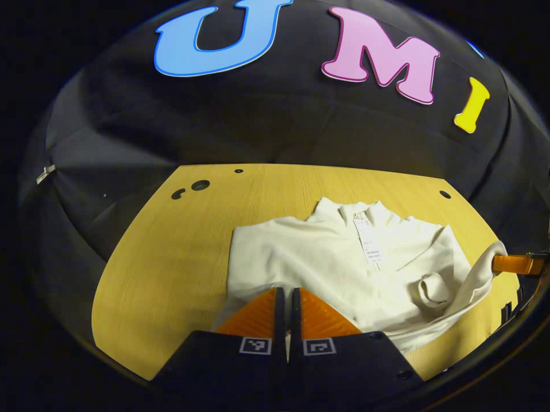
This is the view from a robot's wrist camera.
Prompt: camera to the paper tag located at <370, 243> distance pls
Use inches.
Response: 12.1 inches.

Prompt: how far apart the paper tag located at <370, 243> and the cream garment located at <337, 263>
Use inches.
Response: 3.9 inches.

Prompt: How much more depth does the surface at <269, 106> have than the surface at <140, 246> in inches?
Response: 3.3 inches.

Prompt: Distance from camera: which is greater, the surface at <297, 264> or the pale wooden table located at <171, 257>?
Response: The pale wooden table located at <171, 257>.

